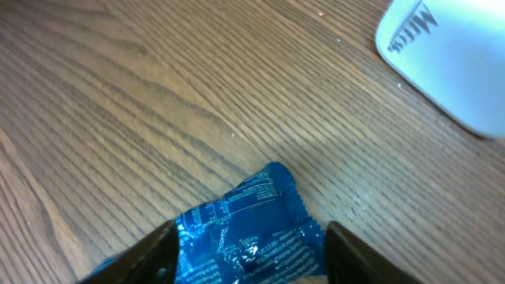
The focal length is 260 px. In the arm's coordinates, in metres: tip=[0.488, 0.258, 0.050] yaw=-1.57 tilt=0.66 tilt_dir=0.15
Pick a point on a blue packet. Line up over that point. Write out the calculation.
Blue packet: pixel (251, 237)
Where the gripper would land: (257, 226)
Gap right in the picture ≈ -0.003 m
Gap up in the picture ≈ -0.005 m
Picture right, in the arm's axes = (cos(yaw), sin(yaw)) = (cos(-1.57), sin(-1.57)) = (0.001, -1.000)
Picture up, in the arm's axes = (-sin(yaw), cos(yaw)) = (1.000, 0.001)
Move = gap right × picture right + gap up × picture up = -0.003 × (0.001, -1.000) + (-0.005) × (1.000, 0.001) = (-0.005, 0.003) m
Target = tip + move = (0.488, 0.258) + (-0.005, 0.003) = (0.483, 0.261) m
Length of the move = √((-0.005)² + 0.003²) = 0.006 m
Lined up before the move (within 0.02 m)? 0.006 < 0.02, so yes
